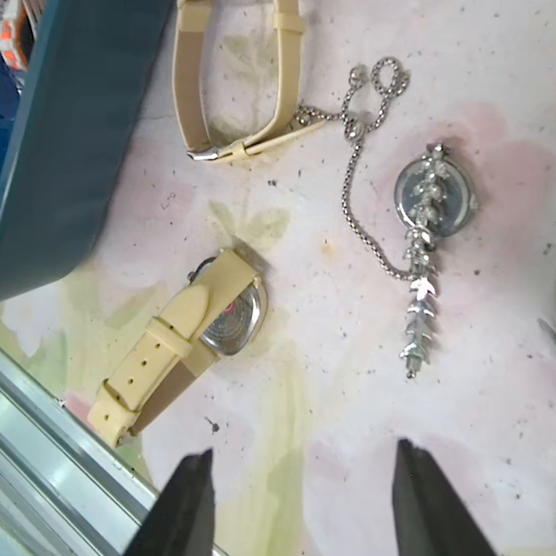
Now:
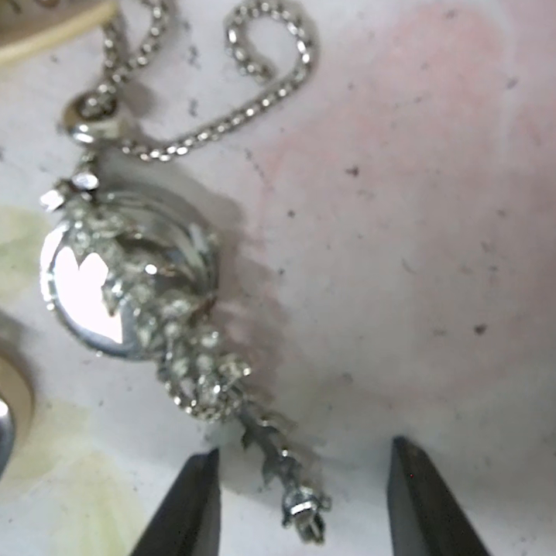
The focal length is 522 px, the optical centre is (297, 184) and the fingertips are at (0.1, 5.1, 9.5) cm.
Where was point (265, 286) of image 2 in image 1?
[378, 246]
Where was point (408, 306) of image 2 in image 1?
[442, 259]
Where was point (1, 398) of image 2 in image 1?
[256, 296]
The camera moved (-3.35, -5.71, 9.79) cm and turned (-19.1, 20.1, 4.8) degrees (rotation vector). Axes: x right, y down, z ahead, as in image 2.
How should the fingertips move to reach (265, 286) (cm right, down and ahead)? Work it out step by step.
Match in image 1: (378, 246)
Lens distortion: small
With the camera's turn undone = (378, 246) rotated by (19.1, -20.1, -4.8) degrees = (189, 69)
Shift in y = 69 − 286 = -217 px
Pixels from centre = 69 − 184 = -115 px
Depth = (focal length × move down − pixels from centre × move ahead) / shift = (522 × (-5.71) − (-115) × 9.79) / (-217) = (-2980.62 − (-1125.85)) / (-217) = -1854.77 / (-217) = 8.5 cm
Right of the camera = (x − centre x) × depth / focal length = (265 − 297) × 8.5 / 522 = -0.5 cm
Down from the camera = (y − centre y) × depth / focal length = (286 − 184) × 8.5 / 522 = 1.7 cm
Offset = (right, down, depth) − fingertips = (-0.5, 1.7, 8.5) − (0.1, 5.1, 9.5) = (-0.6, -3.4, -1.0) cm
Between the fingers? no
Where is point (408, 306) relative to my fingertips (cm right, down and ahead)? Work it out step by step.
Match in image 1: (442, 259)
Lens distortion: small
With the camera's turn undone = (442, 259) rotated by (19.1, -20.1, -4.8) degrees = (253, 78)
Shift in y = 78 − 306 = -228 px
Pixels from centre = 78 − 184 = -106 px
Depth = (focal length × move down − pixels from centre × move ahead) / shift = (522 × (-5.71) − (-106) × 9.79) / (-228) = (-2980.62 − (-1037.74)) / (-228) = -1942.88 / (-228) = 8.5 cm
Right of the camera = (x − centre x) × depth / focal length = (408 − 297) × 8.5 / 522 = 1.8 cm
Down from the camera = (y − centre y) × depth / focal length = (306 − 184) × 8.5 / 522 = 2.0 cm
Offset = (right, down, depth) − fingertips = (1.8, 2.0, 8.5) − (0.1, 5.1, 9.5) = (1.7, -3.1, -1.0) cm
Between the fingers? no
